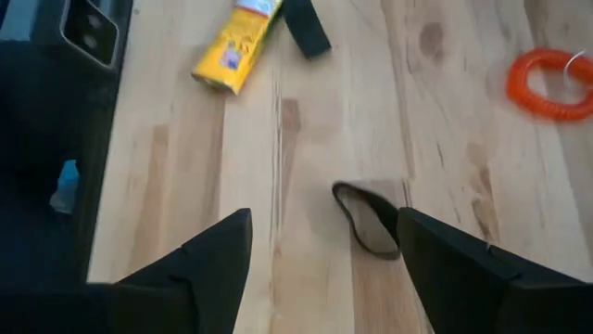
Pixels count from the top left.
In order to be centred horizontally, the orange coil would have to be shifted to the left.
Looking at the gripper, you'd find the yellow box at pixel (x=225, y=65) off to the left in this shot.
